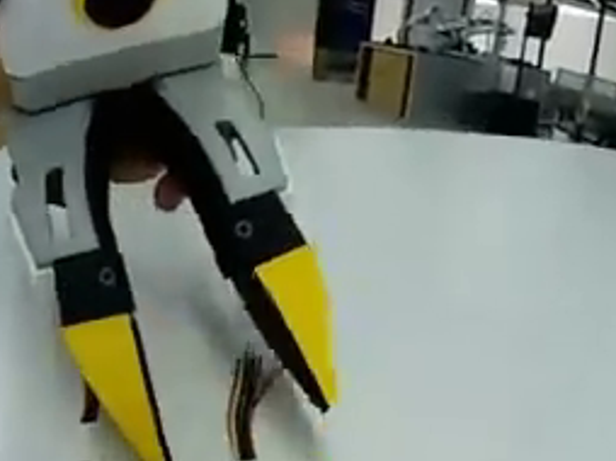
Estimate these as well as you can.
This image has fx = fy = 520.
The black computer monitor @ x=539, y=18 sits 151.0 inches from the camera.
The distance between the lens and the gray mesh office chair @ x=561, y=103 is 180.5 inches.
